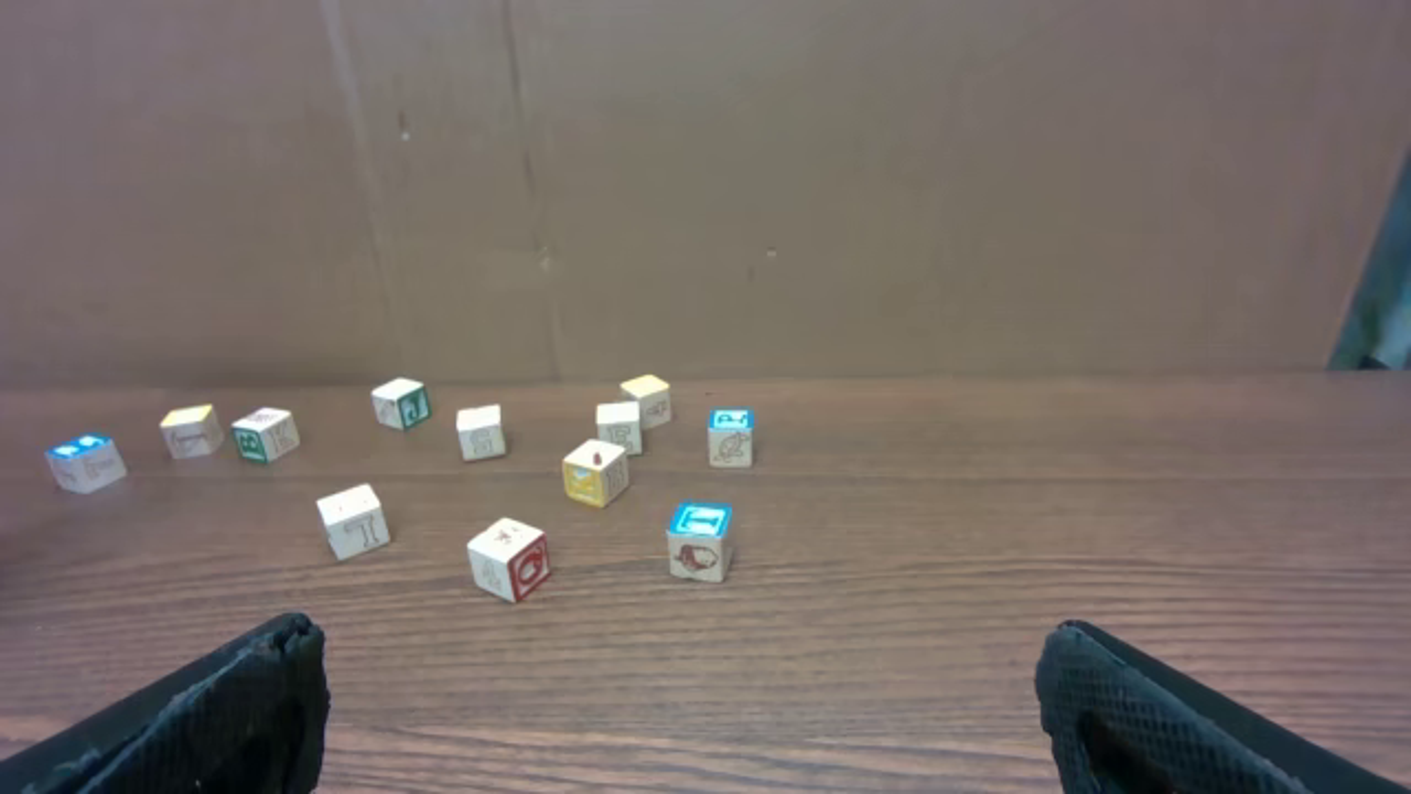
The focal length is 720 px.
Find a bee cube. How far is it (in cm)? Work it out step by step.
Pixel: (697, 532)
Edges: (699, 503), (699, 578)
Size in pixels = 578 - 503 = 75 px
Actual size ~ 4.1 cm
Distance = focal length * actual size / size in pixels = 720 * 4.1 / 75 = 39.4 cm
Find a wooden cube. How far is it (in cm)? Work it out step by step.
Pixel: (508, 552)
Edges: (476, 583), (542, 535)
Size in pixels = sqrt((542 - 476)**2 + (583 - 535)**2) = 82 px
Actual size ~ 4.6 cm
Distance = focal length * actual size / size in pixels = 720 * 4.6 / 82 = 40.4 cm
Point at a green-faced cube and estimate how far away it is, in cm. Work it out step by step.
Pixel: (400, 398)
Edges: (378, 416), (425, 392)
Size in pixels = sqrt((425 - 378)**2 + (416 - 392)**2) = 53 px
Actual size ~ 4.2 cm
Distance = focal length * actual size / size in pixels = 720 * 4.2 / 53 = 57.1 cm
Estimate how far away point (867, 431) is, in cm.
53.9
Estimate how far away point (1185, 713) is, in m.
0.070
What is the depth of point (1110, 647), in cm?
8.3
